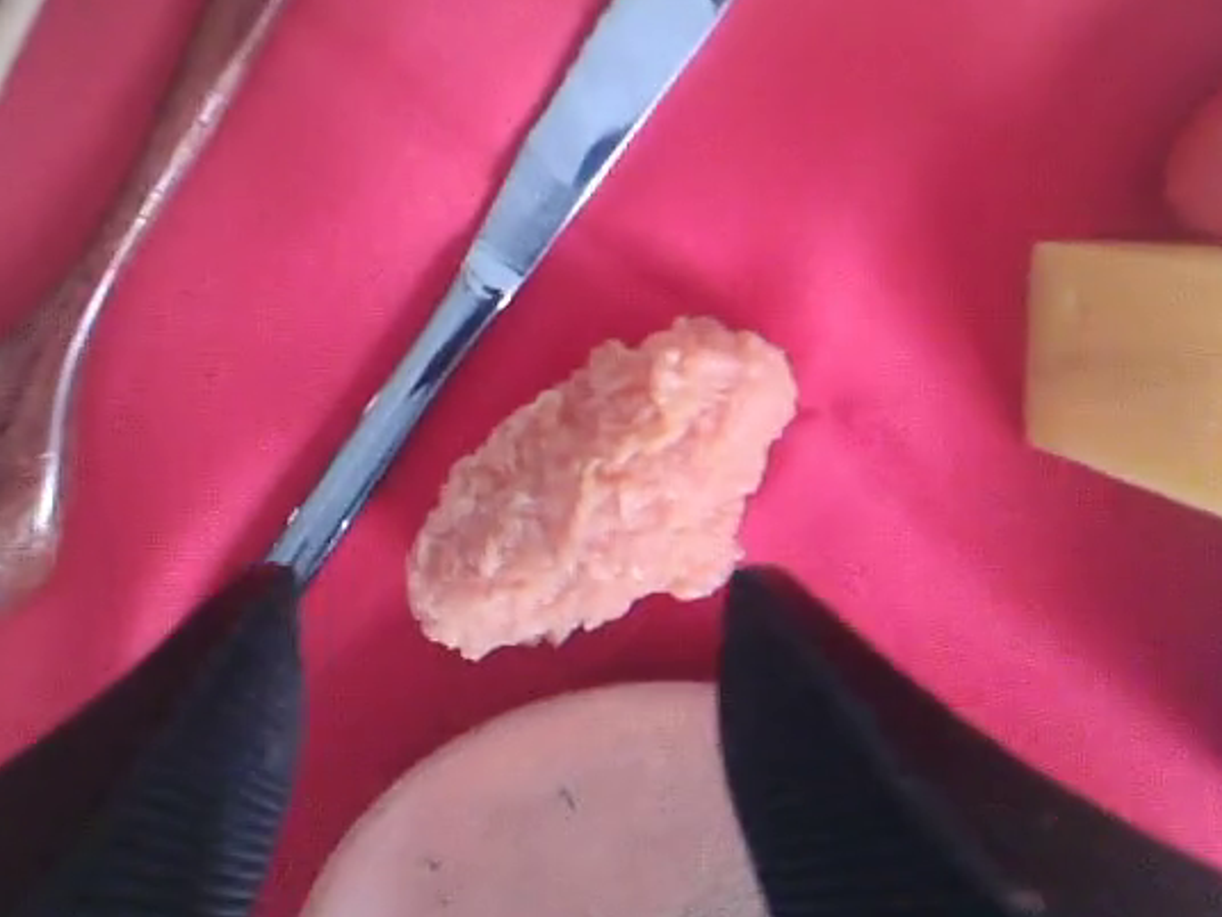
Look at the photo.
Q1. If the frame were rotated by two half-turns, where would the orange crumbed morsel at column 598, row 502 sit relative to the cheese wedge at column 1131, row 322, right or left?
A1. Left

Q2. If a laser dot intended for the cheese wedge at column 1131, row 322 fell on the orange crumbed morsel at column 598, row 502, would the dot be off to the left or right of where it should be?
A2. Left

